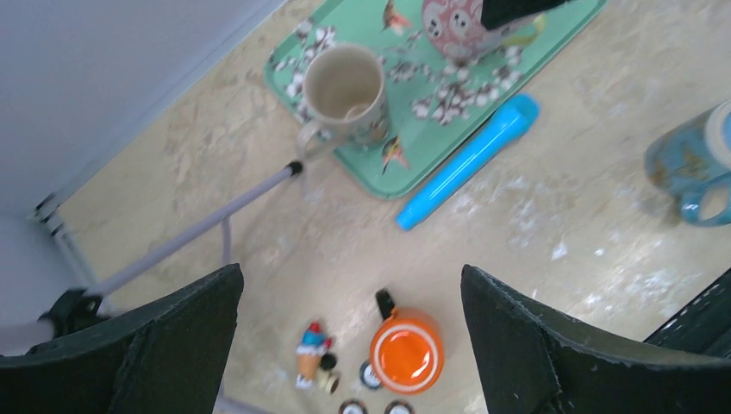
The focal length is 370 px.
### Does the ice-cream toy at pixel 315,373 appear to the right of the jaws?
no

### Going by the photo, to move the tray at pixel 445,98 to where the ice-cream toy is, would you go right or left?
left

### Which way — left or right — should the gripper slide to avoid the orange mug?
left

